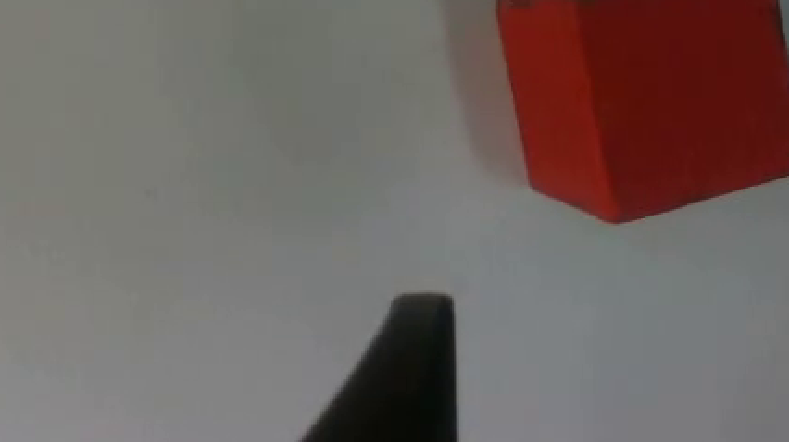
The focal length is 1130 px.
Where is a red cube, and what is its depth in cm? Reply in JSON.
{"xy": [654, 95], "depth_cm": 24.1}
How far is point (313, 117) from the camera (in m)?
0.268
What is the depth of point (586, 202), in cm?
25.1
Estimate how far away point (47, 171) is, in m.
0.250
